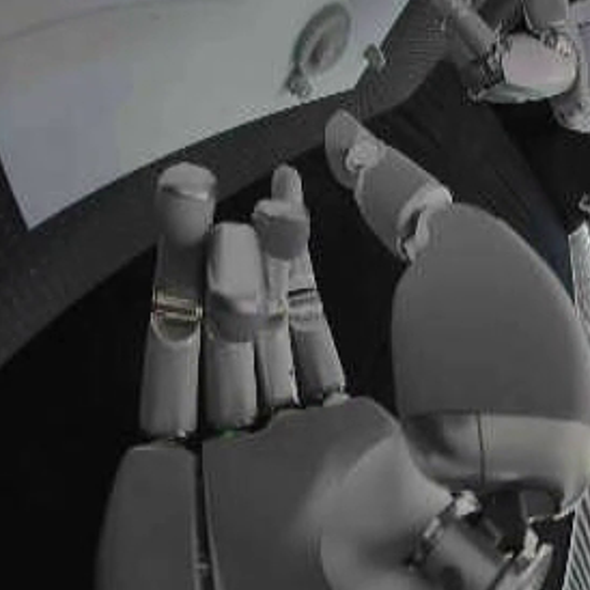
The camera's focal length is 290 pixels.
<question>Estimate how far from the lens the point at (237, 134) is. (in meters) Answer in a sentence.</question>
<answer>From the lens, the point at (237, 134) is about 0.261 meters away.</answer>
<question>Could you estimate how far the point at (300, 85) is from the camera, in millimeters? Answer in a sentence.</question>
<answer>In this image, the depth of the point at (300, 85) is roughly 229 millimeters.</answer>
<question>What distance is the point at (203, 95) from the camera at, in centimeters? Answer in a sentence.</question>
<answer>The distance from the camera to the point at (203, 95) is 17.9 centimeters.</answer>
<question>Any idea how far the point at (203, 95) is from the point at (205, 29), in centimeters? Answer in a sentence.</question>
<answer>Measured in 3D, the distance from the point at (203, 95) to the point at (205, 29) is 4.8 centimeters.</answer>
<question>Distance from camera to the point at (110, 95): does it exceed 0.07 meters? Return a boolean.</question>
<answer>true</answer>
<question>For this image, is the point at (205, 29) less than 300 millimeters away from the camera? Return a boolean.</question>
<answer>true</answer>
